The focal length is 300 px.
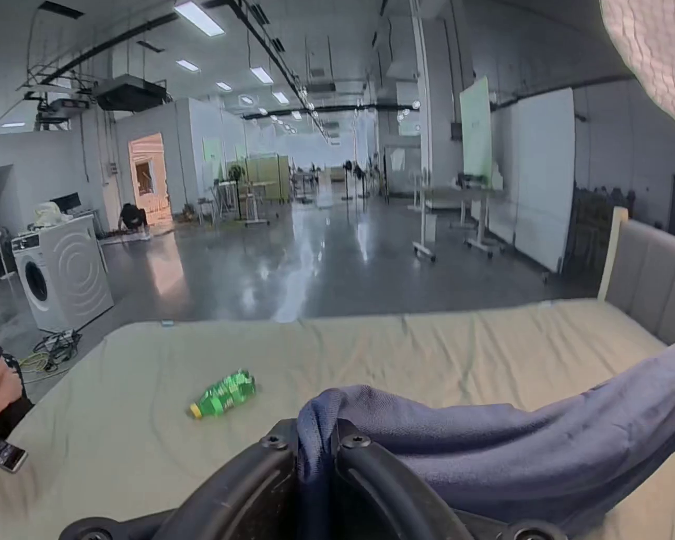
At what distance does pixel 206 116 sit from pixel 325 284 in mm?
6015

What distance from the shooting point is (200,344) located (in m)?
0.815

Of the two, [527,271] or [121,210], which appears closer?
[527,271]

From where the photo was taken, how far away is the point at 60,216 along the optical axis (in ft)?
5.483

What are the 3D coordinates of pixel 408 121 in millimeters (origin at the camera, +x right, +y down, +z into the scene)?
(1702, -3501, 6392)

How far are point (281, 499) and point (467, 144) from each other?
470.7 cm

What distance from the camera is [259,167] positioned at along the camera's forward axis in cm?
638.5

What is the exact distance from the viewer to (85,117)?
15.306 feet

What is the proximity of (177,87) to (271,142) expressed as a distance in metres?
2.780

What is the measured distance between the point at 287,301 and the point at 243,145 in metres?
6.047

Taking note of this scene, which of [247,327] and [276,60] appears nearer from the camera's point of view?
[247,327]

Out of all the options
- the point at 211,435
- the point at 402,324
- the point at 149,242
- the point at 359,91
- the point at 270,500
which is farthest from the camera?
the point at 359,91

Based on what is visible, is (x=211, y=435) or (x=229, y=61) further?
(x=229, y=61)

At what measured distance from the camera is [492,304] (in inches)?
80.35

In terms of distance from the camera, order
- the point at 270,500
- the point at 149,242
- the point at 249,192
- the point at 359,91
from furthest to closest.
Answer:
the point at 359,91
the point at 249,192
the point at 149,242
the point at 270,500

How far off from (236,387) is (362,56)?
7.942 meters

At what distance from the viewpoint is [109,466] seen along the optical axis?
1.219ft

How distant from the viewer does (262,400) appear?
1.969 ft

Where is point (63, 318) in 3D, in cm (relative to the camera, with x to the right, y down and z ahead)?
(-202.2, 31.9, 155.3)

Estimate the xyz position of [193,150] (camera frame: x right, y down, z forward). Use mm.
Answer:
(-3147, -2748, 5821)

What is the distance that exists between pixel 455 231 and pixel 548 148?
78.12 inches

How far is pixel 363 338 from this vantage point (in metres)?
0.840

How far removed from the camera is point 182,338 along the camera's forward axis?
2.787ft
